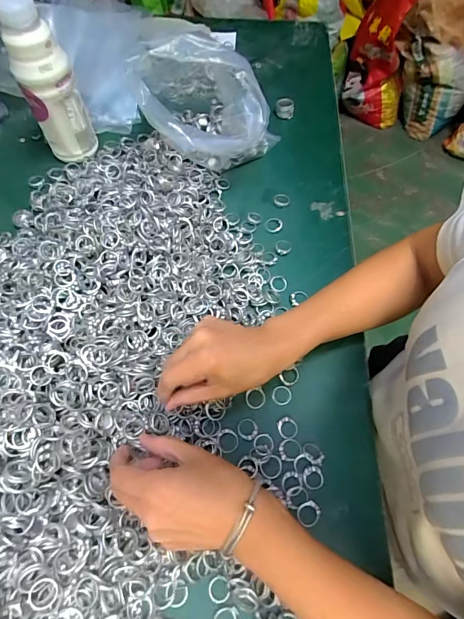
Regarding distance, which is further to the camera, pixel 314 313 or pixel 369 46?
pixel 369 46

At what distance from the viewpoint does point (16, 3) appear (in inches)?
15.23

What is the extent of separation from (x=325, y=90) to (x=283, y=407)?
519 mm

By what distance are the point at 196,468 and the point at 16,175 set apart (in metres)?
0.490

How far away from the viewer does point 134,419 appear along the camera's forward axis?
1.141 feet

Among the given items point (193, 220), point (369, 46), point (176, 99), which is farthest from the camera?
point (369, 46)

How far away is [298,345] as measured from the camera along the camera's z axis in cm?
35.0

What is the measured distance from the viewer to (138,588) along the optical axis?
0.323 m

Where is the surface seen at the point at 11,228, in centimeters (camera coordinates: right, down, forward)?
(-28.8, -10.6, 49.1)

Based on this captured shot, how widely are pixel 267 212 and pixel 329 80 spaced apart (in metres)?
0.299

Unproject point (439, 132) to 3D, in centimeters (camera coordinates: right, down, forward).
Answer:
(92.0, -78.6, 164.2)

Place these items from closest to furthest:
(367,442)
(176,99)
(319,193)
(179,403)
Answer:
(179,403) → (367,442) → (319,193) → (176,99)

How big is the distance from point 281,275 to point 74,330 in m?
0.248

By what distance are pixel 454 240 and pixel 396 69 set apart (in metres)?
1.565

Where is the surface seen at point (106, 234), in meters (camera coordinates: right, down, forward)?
(-0.139, -0.083, 0.414)

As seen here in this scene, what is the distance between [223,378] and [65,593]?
0.201 m

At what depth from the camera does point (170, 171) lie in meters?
0.503

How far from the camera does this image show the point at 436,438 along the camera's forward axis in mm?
243

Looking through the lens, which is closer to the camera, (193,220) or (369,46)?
(193,220)

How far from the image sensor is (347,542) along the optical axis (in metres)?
0.346

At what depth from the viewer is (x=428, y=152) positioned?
1644mm

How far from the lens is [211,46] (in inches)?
16.50

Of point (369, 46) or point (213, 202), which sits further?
point (369, 46)
